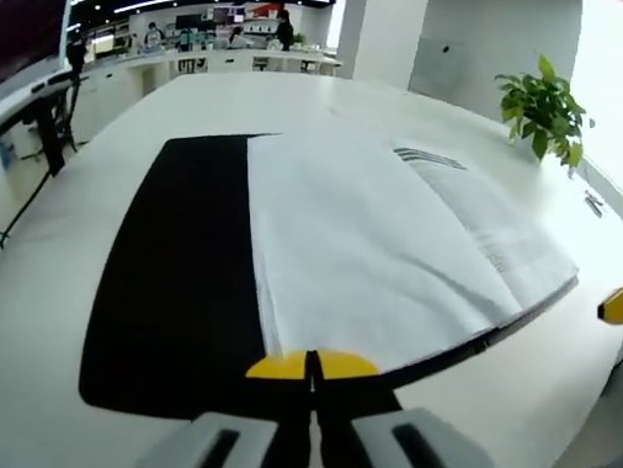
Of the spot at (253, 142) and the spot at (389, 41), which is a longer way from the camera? spot at (389, 41)
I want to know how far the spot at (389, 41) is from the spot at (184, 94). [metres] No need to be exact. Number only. 2.68
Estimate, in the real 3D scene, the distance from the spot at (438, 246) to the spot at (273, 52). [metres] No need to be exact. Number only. 2.77
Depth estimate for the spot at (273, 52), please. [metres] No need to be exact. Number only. 2.17
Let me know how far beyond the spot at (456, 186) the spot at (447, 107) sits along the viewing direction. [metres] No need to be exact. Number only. 0.63
